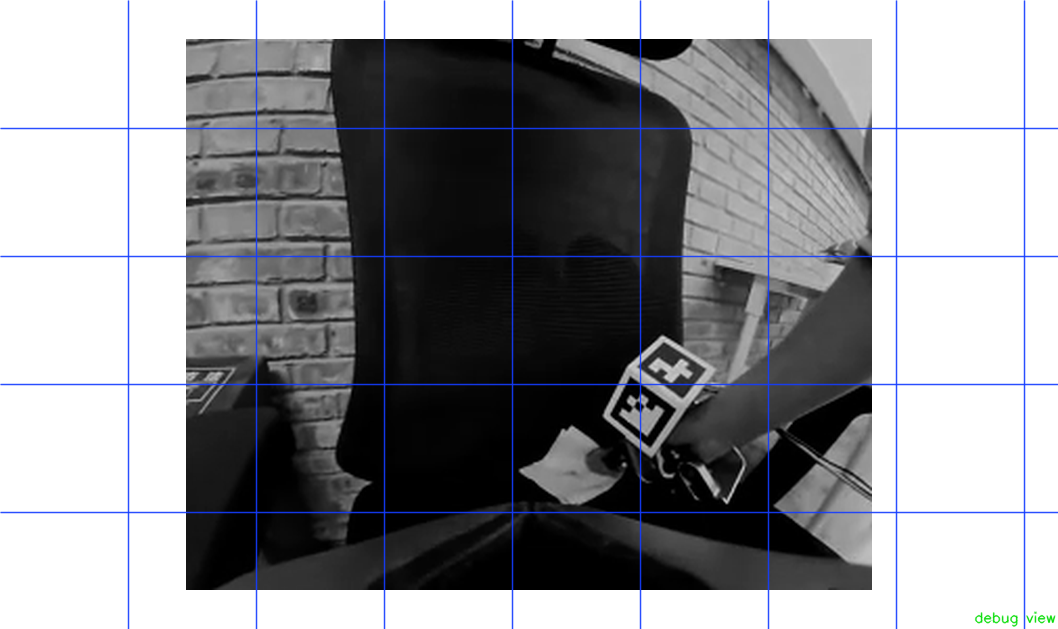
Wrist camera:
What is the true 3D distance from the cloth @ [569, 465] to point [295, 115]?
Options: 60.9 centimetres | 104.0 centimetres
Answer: 60.9 centimetres
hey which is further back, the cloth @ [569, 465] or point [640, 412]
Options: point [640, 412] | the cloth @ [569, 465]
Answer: the cloth @ [569, 465]
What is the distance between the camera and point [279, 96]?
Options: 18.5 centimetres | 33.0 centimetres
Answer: 33.0 centimetres
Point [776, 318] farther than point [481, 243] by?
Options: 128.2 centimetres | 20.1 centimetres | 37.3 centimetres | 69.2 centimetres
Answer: 69.2 centimetres
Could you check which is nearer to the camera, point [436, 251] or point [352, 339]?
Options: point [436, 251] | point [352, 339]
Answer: point [436, 251]
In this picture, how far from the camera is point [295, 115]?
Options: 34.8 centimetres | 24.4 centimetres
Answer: 34.8 centimetres
